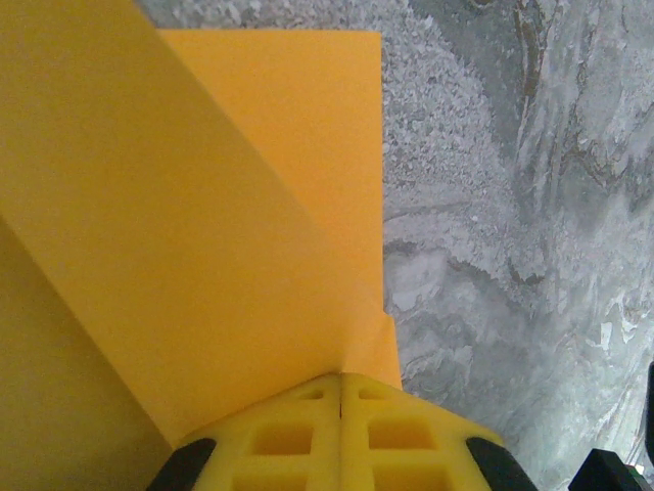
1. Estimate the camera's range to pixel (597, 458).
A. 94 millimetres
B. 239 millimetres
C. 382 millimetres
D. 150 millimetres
D
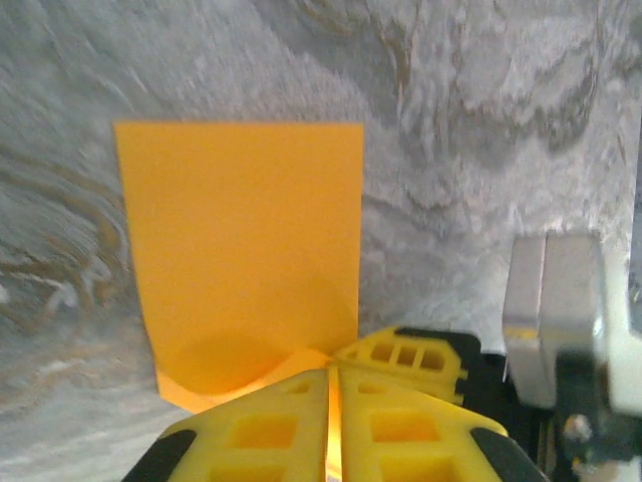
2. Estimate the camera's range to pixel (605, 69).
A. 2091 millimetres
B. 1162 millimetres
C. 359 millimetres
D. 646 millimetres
C
